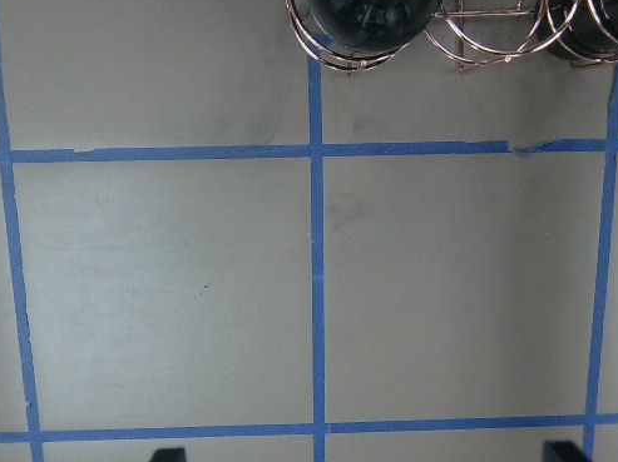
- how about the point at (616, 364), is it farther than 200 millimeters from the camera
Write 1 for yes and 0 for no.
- 1
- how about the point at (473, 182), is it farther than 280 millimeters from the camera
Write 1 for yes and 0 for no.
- 1
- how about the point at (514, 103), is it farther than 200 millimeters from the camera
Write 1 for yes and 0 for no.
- 1
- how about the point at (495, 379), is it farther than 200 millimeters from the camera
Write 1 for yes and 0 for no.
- 1
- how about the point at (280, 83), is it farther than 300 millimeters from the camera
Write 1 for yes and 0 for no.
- 1
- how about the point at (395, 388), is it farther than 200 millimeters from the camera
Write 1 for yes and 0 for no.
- 1
